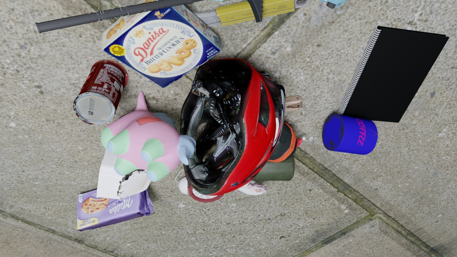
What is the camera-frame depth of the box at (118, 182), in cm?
75.1
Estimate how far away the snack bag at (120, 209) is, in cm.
82.4
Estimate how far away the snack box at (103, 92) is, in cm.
60.0
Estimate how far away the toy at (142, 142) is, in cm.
61.3
